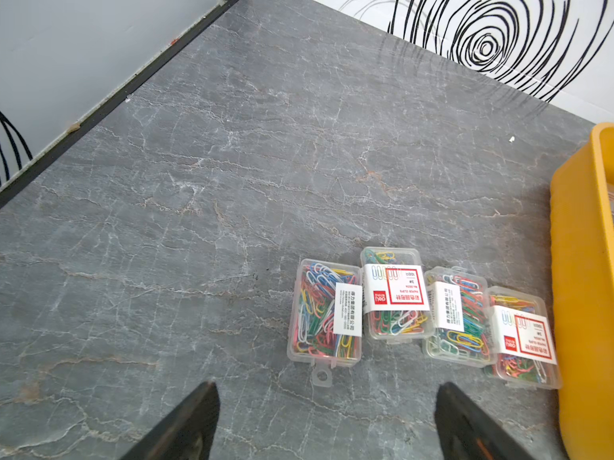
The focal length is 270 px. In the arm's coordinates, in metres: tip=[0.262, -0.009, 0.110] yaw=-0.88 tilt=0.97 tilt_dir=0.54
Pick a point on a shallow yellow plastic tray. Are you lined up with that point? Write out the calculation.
Shallow yellow plastic tray: pixel (606, 424)
Where the gripper would land, going straight down: (296, 390)
Offset right in the picture ≈ 0.193 m
Offset up in the picture ≈ -0.018 m
Picture right, in the arm's axes = (cos(yaw), sin(yaw)) = (cos(-0.88), sin(-0.88)) = (0.637, -0.771)
Picture up, in the arm's axes = (-sin(yaw), cos(yaw)) = (0.771, 0.637)
Move = offset right × picture right + offset up × picture up = 0.193 × (0.637, -0.771) + (-0.018) × (0.771, 0.637) = (0.109, -0.160) m
Goal = tip + move = (0.262, -0.009) + (0.109, -0.160) = (0.371, -0.169) m
Length of the move = √(0.109² + (-0.160)²) = 0.194 m
Lined up (within 0.02 m)? 0.194 ≥ 0.02, so no
